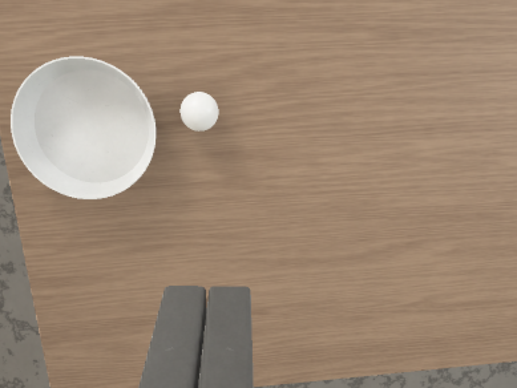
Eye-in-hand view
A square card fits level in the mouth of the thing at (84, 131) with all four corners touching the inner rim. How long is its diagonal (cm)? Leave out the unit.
13.5

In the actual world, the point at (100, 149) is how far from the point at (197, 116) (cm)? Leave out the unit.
11.6

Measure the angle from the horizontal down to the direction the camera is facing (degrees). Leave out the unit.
75

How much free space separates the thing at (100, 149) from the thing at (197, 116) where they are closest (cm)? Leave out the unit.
2.7

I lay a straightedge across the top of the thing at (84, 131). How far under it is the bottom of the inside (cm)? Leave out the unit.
3.5

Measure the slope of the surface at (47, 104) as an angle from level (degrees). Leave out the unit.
0

